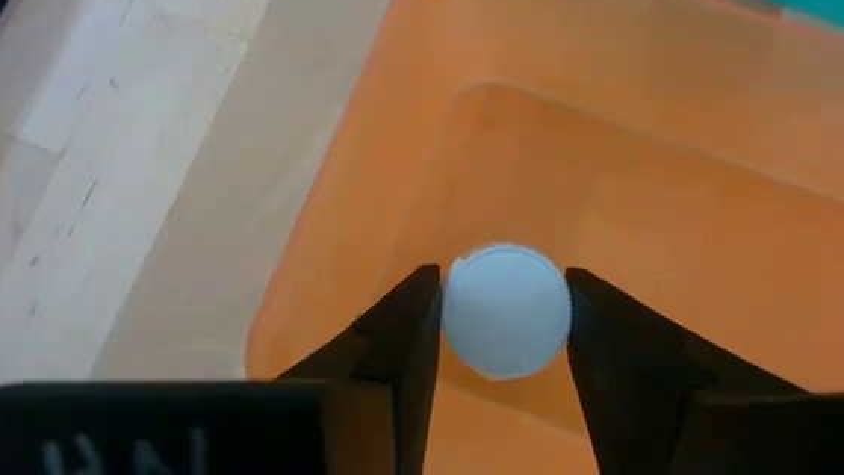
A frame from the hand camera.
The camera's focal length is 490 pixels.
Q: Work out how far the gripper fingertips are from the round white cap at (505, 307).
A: 1.1 cm.
